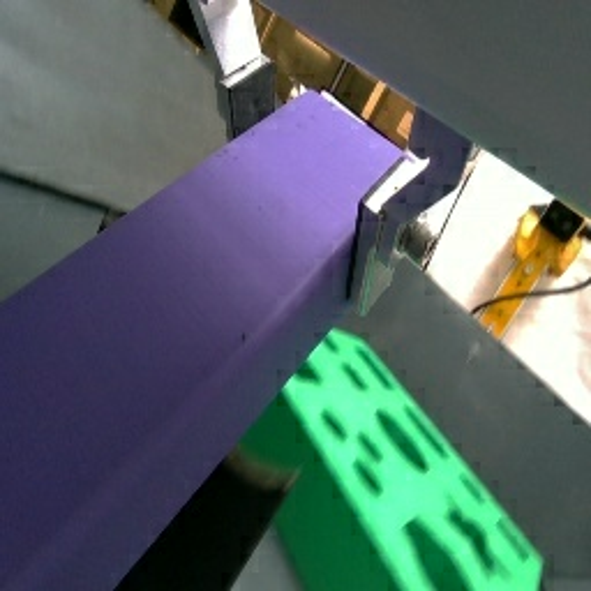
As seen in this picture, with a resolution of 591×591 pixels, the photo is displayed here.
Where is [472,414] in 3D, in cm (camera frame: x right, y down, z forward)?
(24.3, 11.8, 47.3)

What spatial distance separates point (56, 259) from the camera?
254 millimetres

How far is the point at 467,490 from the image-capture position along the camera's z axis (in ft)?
1.019

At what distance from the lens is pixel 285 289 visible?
0.109 metres

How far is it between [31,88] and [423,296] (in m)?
0.484

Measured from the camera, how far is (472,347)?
48.7 cm

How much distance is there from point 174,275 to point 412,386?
0.457 meters

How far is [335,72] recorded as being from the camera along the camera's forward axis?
3.671 metres

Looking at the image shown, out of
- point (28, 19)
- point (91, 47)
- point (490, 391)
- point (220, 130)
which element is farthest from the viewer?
point (220, 130)

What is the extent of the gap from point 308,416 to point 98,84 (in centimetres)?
32.6

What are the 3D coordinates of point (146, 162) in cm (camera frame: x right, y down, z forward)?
(-15.9, -11.2, 40.2)

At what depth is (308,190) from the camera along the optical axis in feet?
0.427

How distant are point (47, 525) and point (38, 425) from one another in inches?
0.74

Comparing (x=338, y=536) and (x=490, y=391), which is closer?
(x=338, y=536)

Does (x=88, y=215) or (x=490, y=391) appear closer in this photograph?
(x=88, y=215)

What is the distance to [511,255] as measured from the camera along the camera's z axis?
56.3 cm

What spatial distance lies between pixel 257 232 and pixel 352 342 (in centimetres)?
30.1

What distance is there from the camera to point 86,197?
333 mm

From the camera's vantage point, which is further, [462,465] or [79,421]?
[462,465]

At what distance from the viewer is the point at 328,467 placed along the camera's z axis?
0.641 ft

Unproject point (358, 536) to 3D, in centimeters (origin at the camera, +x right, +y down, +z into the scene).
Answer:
(3.5, 9.1, 17.9)

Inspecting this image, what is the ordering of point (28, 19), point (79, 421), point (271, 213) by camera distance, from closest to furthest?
point (79, 421)
point (271, 213)
point (28, 19)

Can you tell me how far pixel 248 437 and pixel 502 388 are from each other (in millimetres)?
384
